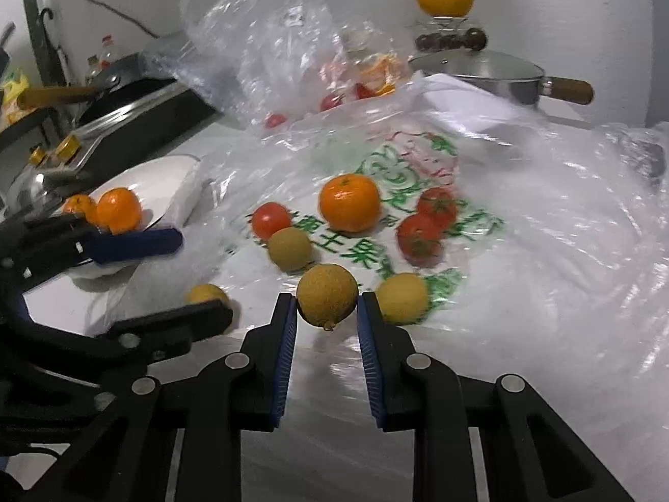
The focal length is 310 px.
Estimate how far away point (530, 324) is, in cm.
12.0
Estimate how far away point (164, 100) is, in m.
0.405
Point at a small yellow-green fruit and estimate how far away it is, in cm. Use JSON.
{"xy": [328, 295], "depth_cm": 11.6}
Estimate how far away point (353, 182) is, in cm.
19.4
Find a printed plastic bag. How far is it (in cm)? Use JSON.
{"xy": [560, 243], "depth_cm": 15.1}
